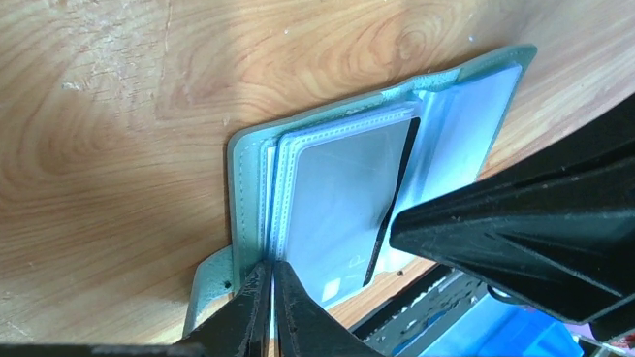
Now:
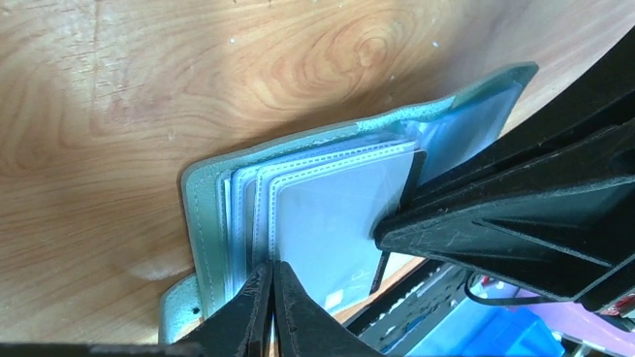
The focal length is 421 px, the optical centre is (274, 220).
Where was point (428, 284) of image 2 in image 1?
[450, 280]
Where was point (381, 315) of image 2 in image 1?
[403, 309]
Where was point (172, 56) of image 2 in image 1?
[231, 46]
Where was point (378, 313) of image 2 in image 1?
[400, 306]
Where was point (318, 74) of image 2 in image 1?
[361, 66]
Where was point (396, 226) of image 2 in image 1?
moved
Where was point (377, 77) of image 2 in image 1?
[415, 70]
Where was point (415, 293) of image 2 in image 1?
[437, 288]
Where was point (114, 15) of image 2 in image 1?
[185, 6]
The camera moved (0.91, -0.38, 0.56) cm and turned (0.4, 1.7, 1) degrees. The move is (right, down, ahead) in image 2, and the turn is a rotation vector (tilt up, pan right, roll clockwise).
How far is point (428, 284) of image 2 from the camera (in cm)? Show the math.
In image 1: (450, 280)
Lens distortion: small
With the camera's turn undone = (450, 280) rotated by (-0.4, -1.7, -1) degrees = (437, 279)
Disparity in x = 437 - 428 = 9 px, too small to triangulate
Depth: about 33.9 cm
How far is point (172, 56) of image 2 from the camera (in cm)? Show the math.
In image 1: (231, 46)
Lens distortion: small
With the camera's turn undone = (231, 46) rotated by (-0.4, -1.7, -1) degrees = (215, 50)
Disparity in x = 215 - 172 = 43 px
Pixels from centre = 215 - 274 = -59 px
Depth = (focal length * move right - pixels from centre * move ahead) / disparity = (421 * 0.91 - (-59) * 0.56) / 43 = (383.11 - (-33.04)) / 43 = 416.15 / 43 = 9.7 cm
